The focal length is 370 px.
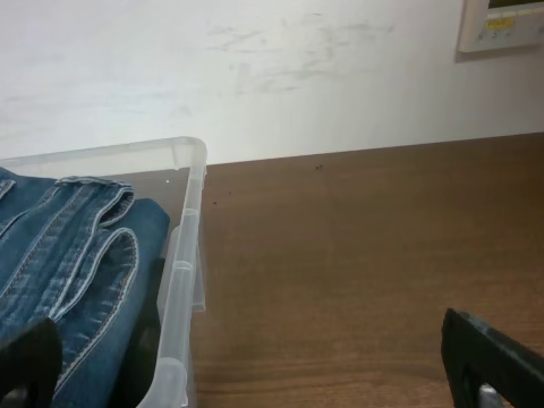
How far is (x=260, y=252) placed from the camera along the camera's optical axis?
40.9 cm

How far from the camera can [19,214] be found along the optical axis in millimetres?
252

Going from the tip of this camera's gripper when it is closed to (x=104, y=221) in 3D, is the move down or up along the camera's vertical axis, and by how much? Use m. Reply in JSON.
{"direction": "up", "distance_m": 0.022}

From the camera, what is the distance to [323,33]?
539 millimetres

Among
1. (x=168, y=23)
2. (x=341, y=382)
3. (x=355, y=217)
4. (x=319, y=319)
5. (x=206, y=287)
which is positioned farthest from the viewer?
(x=168, y=23)

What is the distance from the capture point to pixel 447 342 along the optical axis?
90 mm

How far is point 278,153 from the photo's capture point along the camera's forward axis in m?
0.628

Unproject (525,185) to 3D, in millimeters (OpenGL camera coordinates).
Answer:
(325, 24, -507)

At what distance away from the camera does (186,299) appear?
0.543 feet

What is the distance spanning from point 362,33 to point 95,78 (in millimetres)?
404

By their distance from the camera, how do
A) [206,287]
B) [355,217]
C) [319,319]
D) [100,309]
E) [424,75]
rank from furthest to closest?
[424,75], [355,217], [206,287], [319,319], [100,309]

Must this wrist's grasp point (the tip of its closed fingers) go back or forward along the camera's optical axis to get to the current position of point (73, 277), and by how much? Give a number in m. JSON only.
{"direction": "forward", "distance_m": 0.117}

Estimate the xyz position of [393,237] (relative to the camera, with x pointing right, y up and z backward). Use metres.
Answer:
(0.133, -0.037, -0.421)

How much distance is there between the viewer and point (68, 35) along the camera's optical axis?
50.7 cm

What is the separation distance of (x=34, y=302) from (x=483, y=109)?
26.14 inches

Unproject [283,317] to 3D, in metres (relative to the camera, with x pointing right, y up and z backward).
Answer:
(0.010, -0.100, -0.326)

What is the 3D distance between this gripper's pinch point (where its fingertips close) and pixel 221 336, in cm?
23.1

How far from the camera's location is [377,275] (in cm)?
36.8

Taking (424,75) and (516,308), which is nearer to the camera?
(516,308)

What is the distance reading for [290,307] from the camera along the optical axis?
336mm

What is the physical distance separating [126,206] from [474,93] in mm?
565

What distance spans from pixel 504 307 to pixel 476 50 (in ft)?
1.322

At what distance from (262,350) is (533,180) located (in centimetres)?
43.7

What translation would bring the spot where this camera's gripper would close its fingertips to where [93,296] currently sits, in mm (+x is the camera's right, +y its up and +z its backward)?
(-97, -21, -116)

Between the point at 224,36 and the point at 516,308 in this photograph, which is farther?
the point at 224,36

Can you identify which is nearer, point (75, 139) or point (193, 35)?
point (193, 35)

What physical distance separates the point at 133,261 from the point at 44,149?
0.478 metres
